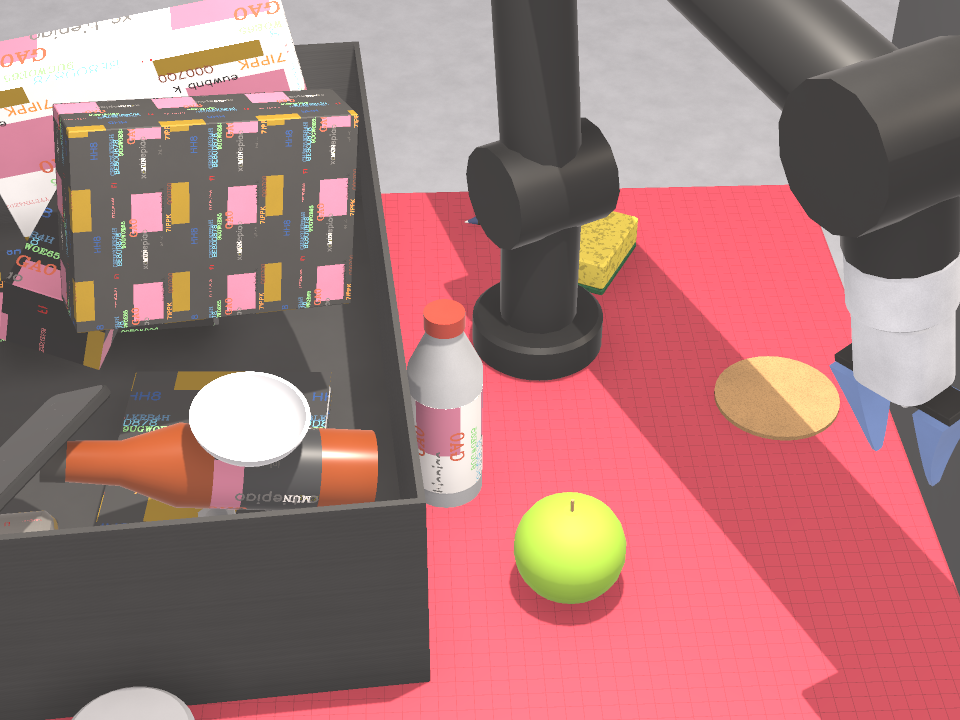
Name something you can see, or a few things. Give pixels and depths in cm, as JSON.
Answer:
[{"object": "bowl", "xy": [249, 418], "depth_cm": 111.0}, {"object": "coaster", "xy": [776, 398], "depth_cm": 130.3}]

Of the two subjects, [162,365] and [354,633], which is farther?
[162,365]

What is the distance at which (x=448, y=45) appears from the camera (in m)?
3.369

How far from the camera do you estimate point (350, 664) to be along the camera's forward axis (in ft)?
3.464

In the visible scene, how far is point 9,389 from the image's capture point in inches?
51.56

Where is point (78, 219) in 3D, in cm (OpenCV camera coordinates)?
(-27.5, -9.6, 108.0)

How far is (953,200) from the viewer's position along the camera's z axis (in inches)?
32.49

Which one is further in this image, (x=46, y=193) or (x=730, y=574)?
(x=46, y=193)

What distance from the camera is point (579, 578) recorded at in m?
1.089

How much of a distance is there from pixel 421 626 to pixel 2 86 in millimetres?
523

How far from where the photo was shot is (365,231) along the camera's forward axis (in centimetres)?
149.0

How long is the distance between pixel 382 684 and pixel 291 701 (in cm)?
6.2

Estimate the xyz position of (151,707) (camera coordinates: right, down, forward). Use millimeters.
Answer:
(-211, 224, 1016)

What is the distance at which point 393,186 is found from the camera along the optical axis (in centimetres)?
294.2

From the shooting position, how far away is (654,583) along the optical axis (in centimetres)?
114.8

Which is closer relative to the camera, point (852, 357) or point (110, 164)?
point (852, 357)

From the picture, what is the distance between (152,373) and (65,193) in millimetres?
241

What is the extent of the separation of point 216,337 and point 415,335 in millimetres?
172
